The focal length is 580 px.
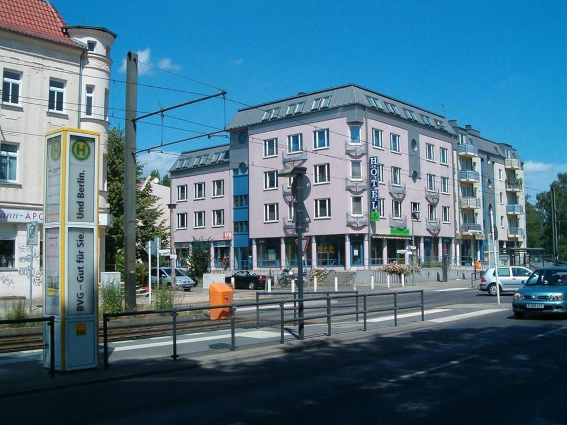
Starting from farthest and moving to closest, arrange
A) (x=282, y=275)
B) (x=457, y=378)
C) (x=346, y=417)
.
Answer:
(x=282, y=275) → (x=457, y=378) → (x=346, y=417)

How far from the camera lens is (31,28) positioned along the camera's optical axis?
2662cm

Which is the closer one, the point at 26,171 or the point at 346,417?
the point at 346,417

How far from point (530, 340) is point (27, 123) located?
876 inches

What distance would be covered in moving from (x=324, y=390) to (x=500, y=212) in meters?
67.4

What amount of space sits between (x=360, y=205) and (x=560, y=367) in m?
38.0

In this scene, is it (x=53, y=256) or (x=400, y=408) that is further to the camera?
(x=53, y=256)

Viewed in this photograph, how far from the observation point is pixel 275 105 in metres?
53.2

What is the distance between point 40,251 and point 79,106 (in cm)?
704

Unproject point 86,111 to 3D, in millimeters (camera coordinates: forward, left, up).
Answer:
(28125, 9493, 4849)

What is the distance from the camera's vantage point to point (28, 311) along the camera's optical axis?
62.2 feet

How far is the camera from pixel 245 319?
14531 mm

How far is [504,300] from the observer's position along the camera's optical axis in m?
25.4

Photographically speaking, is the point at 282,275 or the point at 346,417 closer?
the point at 346,417

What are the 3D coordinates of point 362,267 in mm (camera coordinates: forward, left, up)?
(46938, -6314, -4445)

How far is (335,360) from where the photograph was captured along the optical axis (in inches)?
431

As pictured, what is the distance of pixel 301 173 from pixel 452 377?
5899 mm

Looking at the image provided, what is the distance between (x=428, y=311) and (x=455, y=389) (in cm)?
1310

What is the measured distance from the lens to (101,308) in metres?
16.5

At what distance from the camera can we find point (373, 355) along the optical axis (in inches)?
447

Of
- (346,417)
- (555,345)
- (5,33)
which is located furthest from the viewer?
(5,33)

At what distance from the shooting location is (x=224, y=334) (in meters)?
14.4

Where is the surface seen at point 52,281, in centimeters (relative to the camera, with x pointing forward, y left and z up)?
(972, 385, -115)
